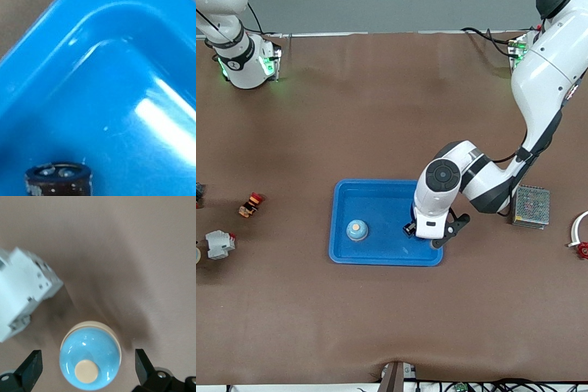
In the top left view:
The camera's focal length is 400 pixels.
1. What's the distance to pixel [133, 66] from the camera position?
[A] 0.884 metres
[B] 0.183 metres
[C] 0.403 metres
B
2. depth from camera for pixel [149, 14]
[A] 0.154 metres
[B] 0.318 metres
A
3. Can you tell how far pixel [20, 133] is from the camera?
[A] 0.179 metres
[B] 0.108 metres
A
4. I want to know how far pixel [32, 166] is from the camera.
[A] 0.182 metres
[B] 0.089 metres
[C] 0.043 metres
A
